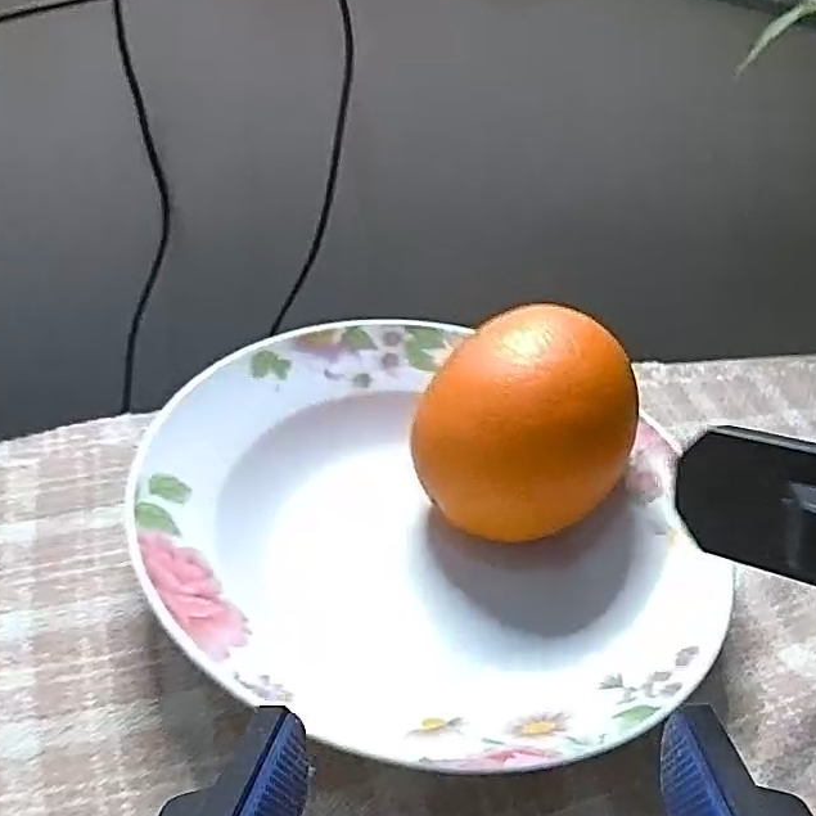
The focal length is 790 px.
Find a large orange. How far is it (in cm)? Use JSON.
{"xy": [523, 420], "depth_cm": 21.6}
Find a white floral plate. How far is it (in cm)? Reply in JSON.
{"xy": [293, 564], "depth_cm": 22.9}
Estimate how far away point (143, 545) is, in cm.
19.0
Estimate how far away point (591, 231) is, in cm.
45.9
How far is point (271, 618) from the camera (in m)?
0.205
